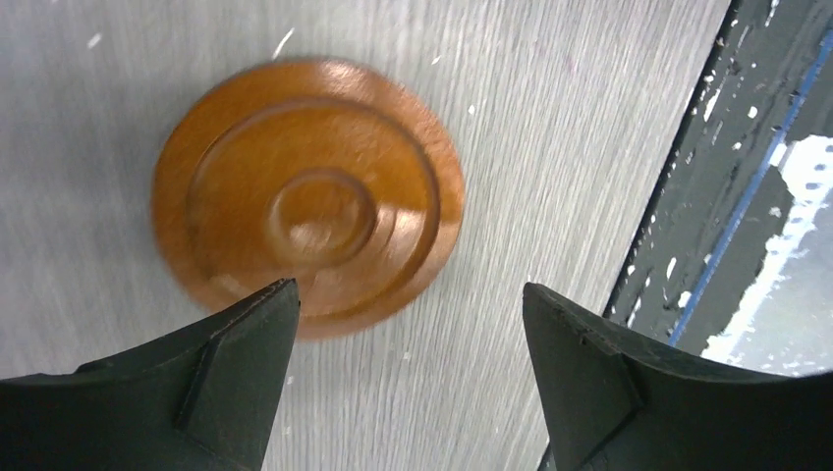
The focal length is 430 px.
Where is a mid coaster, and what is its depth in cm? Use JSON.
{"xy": [307, 181], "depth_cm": 14.9}
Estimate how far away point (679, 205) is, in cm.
22.2
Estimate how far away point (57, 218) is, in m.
0.14
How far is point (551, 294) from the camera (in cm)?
12.8
